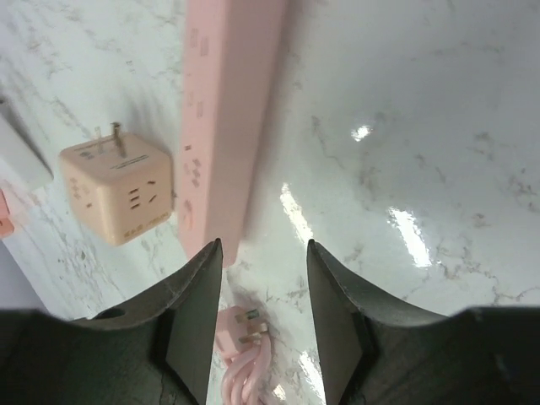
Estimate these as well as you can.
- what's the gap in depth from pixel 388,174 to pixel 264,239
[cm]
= 6.8
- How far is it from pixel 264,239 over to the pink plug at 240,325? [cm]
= 7.7
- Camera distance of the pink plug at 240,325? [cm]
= 24.9
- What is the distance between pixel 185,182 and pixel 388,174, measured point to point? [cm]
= 11.1
